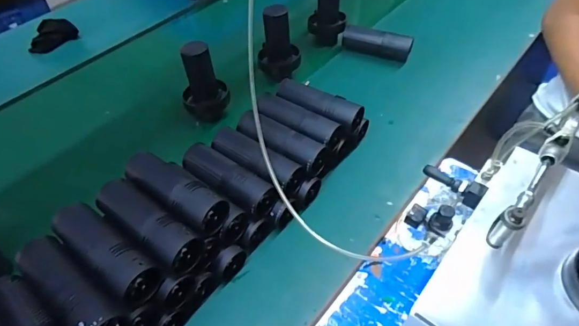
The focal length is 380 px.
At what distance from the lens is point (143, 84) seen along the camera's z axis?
3.673ft

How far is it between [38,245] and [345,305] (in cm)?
42.6

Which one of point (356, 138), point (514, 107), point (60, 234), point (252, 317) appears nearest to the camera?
point (60, 234)

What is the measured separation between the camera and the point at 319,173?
0.658 meters

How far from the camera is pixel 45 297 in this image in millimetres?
410

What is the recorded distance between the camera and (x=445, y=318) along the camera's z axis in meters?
0.409

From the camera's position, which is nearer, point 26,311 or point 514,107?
point 26,311

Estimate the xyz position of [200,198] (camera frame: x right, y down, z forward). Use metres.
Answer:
(-0.119, 0.048, 0.500)

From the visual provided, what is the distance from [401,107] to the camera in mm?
864

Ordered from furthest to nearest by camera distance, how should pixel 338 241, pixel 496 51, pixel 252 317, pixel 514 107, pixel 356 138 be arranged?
pixel 496 51
pixel 514 107
pixel 356 138
pixel 338 241
pixel 252 317

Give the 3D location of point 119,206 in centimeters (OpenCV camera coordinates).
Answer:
(-22.2, 5.7, 48.5)

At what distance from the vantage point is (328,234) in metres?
0.630

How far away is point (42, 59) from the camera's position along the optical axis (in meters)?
1.019

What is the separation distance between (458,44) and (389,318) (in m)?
0.748

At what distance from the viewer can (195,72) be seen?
74.6 centimetres

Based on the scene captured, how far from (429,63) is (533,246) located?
60.5 cm

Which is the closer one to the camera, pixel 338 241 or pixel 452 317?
pixel 452 317

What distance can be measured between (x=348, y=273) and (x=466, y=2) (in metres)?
0.981

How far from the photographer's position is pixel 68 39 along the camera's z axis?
1025 millimetres

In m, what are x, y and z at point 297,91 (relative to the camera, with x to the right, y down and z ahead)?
(0.014, -0.137, 0.727)

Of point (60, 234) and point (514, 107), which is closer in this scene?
point (60, 234)

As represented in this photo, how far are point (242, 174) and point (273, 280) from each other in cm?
16.8

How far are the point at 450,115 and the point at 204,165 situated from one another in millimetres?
550
